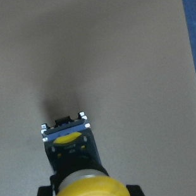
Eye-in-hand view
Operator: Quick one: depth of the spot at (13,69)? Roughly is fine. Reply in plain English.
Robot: Relative to the camera, the spot at (13,69) sits at a depth of 192 millimeters.
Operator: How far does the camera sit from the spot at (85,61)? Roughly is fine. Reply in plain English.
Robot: The spot at (85,61) sits 201 millimeters from the camera.
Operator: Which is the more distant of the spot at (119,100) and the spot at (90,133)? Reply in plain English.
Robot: For the spot at (119,100) versus the spot at (90,133), the deeper object is the spot at (119,100).
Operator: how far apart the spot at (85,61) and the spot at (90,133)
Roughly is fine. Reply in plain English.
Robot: Between the spot at (85,61) and the spot at (90,133), the distance is 51 millimeters.
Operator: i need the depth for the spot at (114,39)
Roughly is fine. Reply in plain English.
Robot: The spot at (114,39) has a depth from the camera of 200 millimeters.
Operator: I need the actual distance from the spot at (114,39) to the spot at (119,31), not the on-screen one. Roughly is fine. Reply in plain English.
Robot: The direct distance between the spot at (114,39) and the spot at (119,31) works out to 6 millimeters.
